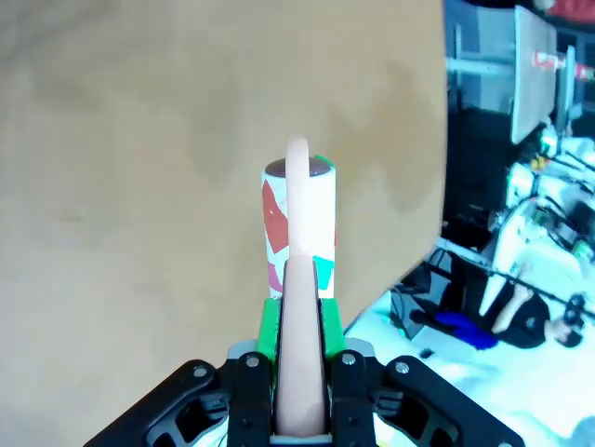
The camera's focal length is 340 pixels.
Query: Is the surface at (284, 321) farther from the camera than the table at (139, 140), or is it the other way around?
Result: My answer is the table at (139, 140).
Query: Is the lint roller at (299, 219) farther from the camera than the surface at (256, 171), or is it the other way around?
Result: My answer is the surface at (256, 171).
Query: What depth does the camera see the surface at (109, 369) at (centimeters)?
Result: Around 30.3 centimeters.
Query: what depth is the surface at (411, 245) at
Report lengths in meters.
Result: 0.636 meters or so.
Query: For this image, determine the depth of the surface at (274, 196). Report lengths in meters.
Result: 0.171 meters or so.
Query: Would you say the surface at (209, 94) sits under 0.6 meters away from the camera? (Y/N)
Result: Y
